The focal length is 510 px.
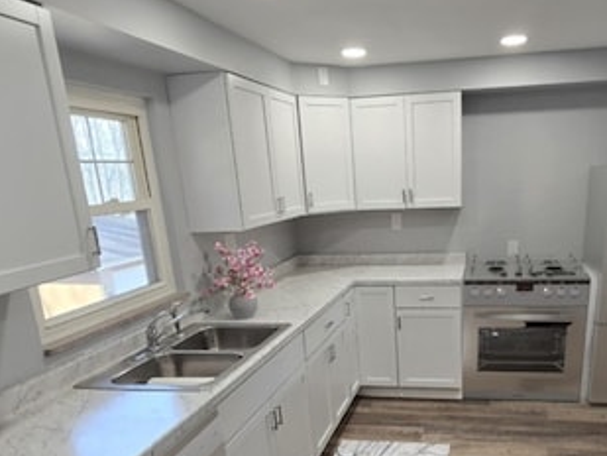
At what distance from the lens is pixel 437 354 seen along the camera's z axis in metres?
3.43

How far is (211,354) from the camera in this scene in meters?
2.28

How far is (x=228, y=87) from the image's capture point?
2.87 m

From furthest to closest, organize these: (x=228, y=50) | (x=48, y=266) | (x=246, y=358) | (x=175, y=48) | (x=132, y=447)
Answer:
(x=228, y=50) > (x=175, y=48) > (x=246, y=358) > (x=48, y=266) > (x=132, y=447)

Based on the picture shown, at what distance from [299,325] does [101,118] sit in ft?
4.25

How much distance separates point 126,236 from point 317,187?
1.44 meters

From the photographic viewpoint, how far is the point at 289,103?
142 inches

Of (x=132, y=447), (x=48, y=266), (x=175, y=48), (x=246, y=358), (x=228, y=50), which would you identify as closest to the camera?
(x=132, y=447)

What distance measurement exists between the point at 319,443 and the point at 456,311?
134 cm

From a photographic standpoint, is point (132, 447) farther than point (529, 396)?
No

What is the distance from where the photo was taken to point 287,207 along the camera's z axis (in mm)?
3450

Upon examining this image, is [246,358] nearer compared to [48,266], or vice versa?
[48,266]

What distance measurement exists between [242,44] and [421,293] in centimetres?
183

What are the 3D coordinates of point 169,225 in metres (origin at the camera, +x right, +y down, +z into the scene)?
(-0.66, 0.02, 2.89)

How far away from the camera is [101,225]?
103 inches

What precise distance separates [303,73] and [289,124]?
420 mm

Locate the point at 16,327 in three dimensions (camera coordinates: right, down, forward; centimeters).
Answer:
(-93, 36, 188)

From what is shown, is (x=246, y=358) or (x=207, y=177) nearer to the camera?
(x=246, y=358)

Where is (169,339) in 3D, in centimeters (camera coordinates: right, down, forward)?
(-60, 54, 248)

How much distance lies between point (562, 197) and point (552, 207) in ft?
0.34

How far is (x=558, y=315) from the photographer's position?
3.15m

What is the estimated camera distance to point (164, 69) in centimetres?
282

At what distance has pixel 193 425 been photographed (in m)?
1.60
